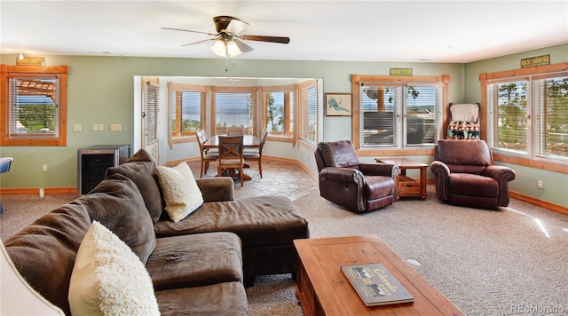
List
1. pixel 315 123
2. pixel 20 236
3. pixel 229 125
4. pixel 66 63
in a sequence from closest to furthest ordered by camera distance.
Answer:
1. pixel 20 236
2. pixel 66 63
3. pixel 315 123
4. pixel 229 125

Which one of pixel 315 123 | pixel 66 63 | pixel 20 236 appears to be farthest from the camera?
pixel 315 123

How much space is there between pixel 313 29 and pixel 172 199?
99.1 inches

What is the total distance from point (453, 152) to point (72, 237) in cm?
528

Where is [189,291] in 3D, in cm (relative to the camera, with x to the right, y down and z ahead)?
(-47, 67, 161)

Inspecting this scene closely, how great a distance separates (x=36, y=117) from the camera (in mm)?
5402

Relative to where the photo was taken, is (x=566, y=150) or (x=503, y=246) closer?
(x=503, y=246)

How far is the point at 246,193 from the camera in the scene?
551 cm

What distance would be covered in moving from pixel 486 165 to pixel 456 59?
2.07 metres

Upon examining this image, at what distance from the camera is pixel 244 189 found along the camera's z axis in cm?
582

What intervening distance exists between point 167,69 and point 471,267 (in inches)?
202

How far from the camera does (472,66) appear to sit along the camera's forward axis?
19.6ft

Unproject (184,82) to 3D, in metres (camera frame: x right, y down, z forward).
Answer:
(-2.65, -1.99, 8.55)

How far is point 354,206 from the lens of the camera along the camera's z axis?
4.30 m

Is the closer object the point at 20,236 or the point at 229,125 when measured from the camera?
the point at 20,236

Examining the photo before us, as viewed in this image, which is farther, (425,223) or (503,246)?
(425,223)

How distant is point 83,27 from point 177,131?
5063 millimetres

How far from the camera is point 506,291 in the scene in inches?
95.3

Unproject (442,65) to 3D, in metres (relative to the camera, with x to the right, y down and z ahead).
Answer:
(3.00, -1.76, 6.09)

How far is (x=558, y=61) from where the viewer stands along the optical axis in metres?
4.52

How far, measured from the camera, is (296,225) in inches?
100.0

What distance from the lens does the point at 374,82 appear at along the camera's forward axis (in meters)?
5.96

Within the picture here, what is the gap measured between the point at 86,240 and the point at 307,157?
21.4 feet
